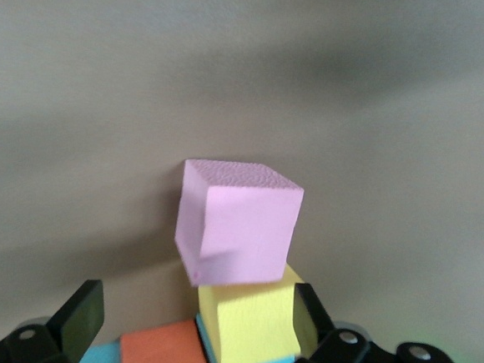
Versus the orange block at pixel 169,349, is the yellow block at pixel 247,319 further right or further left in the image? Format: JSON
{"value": "right"}
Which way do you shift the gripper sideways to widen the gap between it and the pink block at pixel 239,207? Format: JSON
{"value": "left"}
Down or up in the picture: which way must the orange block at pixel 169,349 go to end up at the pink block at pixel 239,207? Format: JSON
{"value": "up"}
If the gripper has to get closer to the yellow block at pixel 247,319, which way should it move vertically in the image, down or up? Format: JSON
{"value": "down"}
